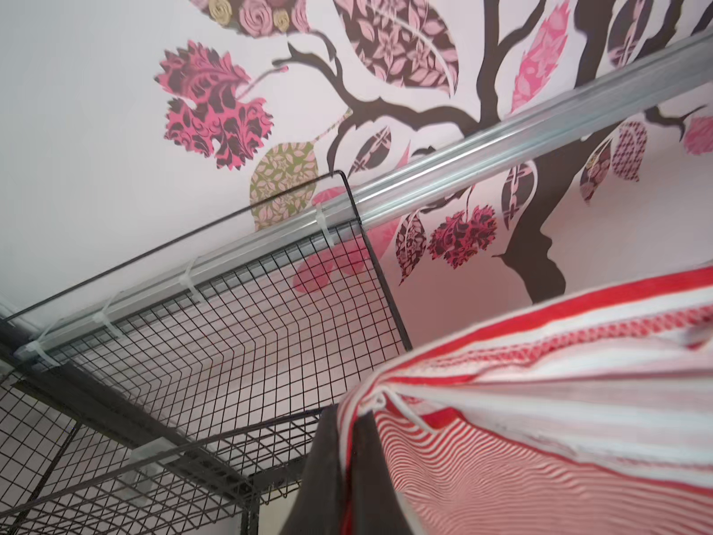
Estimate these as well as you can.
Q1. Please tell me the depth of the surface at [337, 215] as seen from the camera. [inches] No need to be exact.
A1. Approximately 11 in.

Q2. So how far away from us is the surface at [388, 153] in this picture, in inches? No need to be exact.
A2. I'd estimate 11 in.

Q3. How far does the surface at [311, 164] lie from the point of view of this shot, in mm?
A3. Close to 276 mm.

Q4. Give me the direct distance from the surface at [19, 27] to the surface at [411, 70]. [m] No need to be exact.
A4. About 0.28 m, straight-line.

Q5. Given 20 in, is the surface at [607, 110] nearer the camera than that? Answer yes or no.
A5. yes

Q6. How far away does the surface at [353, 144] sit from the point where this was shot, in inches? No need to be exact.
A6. That's 11 in.

